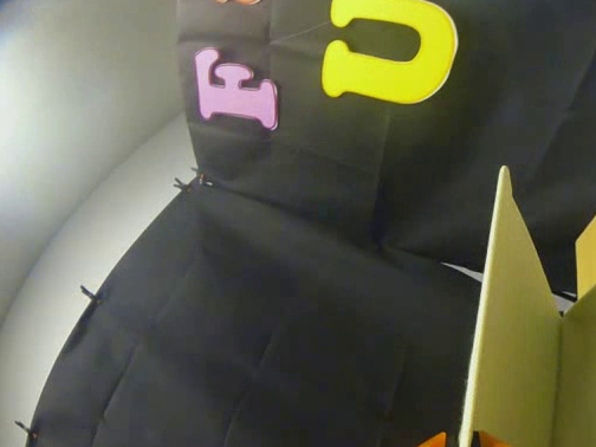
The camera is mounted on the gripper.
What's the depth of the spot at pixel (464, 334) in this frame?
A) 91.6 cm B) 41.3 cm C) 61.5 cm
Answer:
A) 91.6 cm
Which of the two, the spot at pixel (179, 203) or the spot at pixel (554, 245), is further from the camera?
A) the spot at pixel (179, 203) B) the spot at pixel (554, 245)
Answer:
A) the spot at pixel (179, 203)
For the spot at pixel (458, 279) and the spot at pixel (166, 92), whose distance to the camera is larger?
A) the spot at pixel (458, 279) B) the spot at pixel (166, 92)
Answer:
B) the spot at pixel (166, 92)
